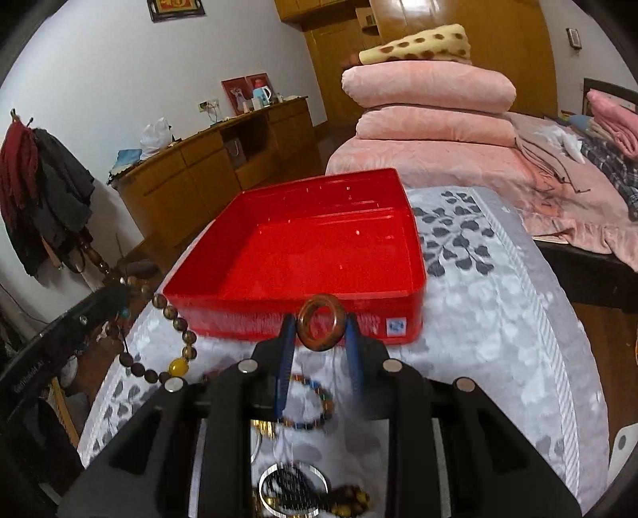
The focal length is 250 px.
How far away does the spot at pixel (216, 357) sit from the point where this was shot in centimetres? Around 22.3 centimeters.
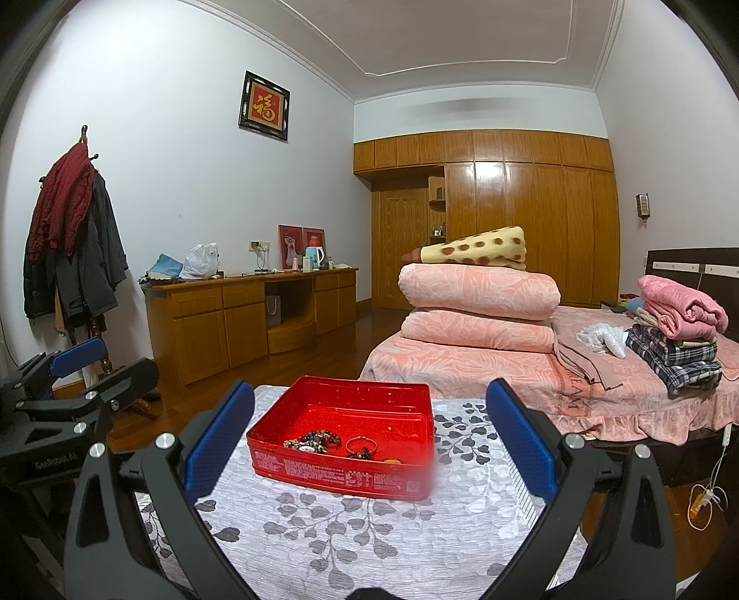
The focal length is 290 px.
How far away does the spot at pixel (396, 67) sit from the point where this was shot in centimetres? Around 266.1 centimeters.
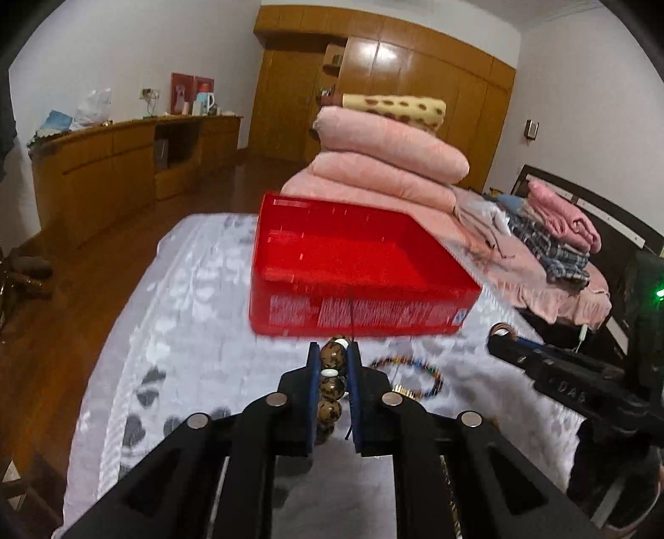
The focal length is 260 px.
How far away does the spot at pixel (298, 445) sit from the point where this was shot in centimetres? Around 6.1 centimeters.
